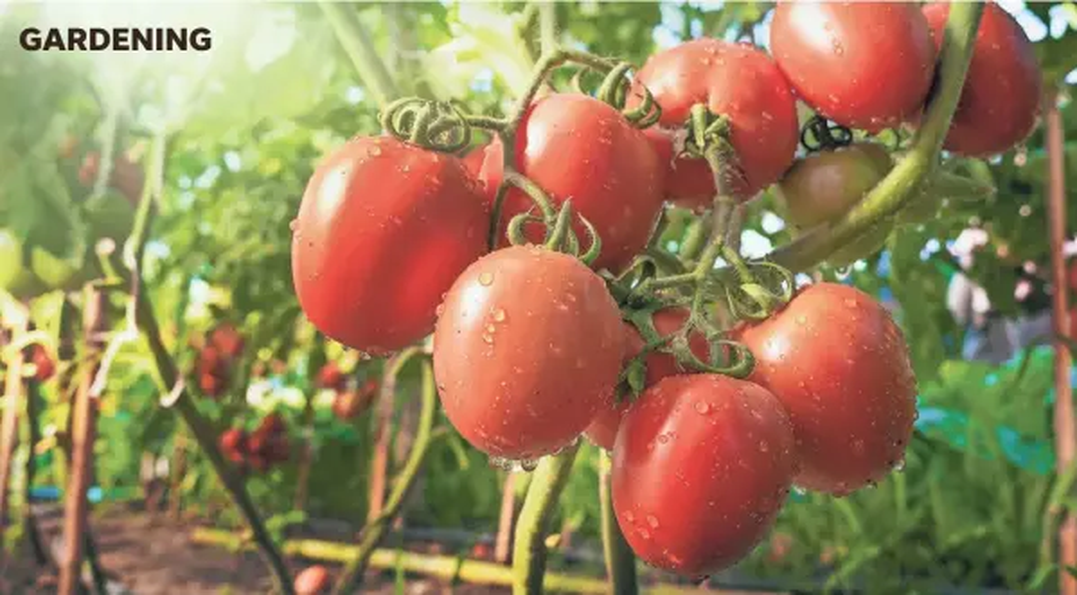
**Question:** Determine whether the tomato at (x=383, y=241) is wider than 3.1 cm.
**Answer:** Yes

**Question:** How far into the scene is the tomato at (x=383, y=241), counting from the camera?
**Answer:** Somewhere near 50.9 cm.

